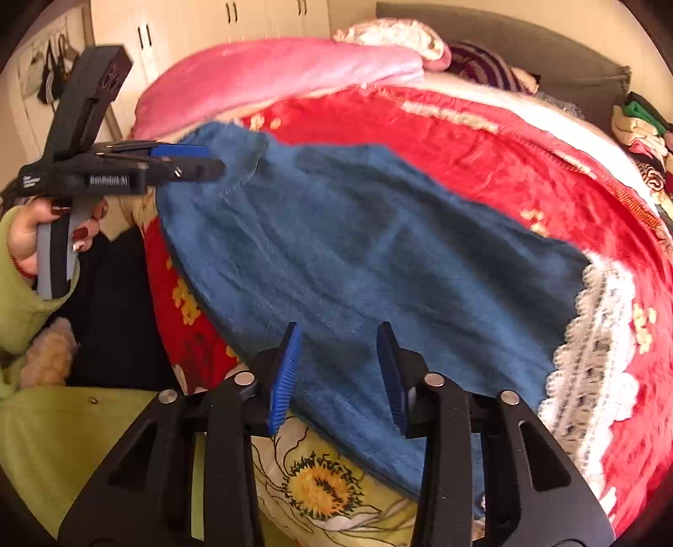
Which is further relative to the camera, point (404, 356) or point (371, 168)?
point (371, 168)

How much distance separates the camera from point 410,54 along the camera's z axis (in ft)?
2.44

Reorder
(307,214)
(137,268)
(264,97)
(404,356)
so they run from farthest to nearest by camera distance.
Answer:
(264,97) > (137,268) > (307,214) > (404,356)

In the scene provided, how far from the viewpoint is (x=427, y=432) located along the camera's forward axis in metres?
0.06

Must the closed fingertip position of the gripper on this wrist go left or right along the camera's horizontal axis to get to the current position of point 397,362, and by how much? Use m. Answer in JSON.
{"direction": "right", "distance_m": 0.021}

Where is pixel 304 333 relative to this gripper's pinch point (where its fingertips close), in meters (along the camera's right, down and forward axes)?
(-0.019, 0.000, 0.014)

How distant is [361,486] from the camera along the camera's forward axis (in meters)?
0.10

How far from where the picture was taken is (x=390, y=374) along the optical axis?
0.09 meters

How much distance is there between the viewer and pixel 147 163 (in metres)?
0.12

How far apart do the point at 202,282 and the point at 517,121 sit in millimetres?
691

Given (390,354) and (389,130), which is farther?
(389,130)

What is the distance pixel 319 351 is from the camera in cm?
13.5

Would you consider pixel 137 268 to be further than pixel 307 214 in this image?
Yes

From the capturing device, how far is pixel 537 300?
0.394 feet

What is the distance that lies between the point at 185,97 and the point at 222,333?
0.73 meters

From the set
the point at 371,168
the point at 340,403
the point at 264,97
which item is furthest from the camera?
the point at 264,97

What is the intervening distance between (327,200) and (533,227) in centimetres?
19.5

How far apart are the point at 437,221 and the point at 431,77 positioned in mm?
1231

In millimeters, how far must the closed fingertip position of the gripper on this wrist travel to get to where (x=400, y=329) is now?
36

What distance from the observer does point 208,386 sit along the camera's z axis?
0.15 meters

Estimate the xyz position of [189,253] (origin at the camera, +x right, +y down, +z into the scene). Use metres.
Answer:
(-0.122, -0.013, 0.190)

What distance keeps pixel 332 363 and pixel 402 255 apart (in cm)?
8.2

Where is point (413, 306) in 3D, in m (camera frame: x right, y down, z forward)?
(0.045, 0.022, 0.146)

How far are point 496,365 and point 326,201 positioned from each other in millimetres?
165

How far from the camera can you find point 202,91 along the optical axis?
53.1 centimetres

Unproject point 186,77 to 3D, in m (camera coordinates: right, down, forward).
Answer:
(-0.459, -0.588, 0.536)

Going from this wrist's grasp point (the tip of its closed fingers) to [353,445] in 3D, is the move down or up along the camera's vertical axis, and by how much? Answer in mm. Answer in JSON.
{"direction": "down", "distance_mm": 49}
